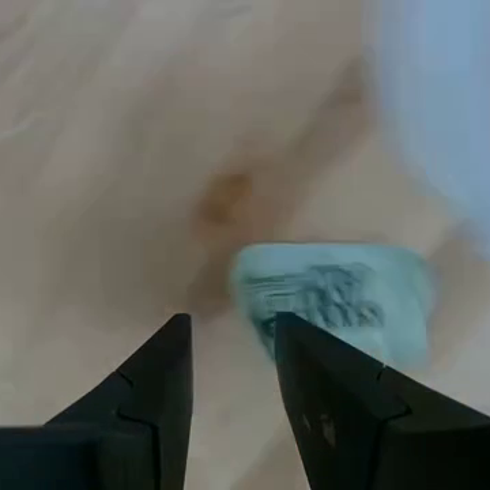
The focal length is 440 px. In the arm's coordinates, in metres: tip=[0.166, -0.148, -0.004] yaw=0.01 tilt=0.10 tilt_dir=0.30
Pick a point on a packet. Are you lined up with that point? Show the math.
Packet: pixel (334, 296)
Where the gripper would land: (227, 316)
Offset right in the picture ~ 0.025 m
Offset up in the picture ~ 0.009 m
Picture right, in the arm's axes = (cos(yaw), sin(yaw)) = (cos(0.01), sin(0.01)) = (1.000, 0.010)
Picture up, in the arm's axes = (-sin(yaw), cos(yaw)) = (-0.010, 1.000)
Move = offset right * picture right + offset up * picture up = 0.025 * (1.000, 0.010) + 0.009 * (-0.010, 1.000) = (0.025, 0.009) m
New position = tip + move = (0.166, -0.148) + (0.025, 0.009) = (0.191, -0.139) m
Distance to move = sqrt(0.025**2 + 0.009**2) = 0.027 m
Lined up (within 0.02 m)? 0.027 >= 0.02, so no
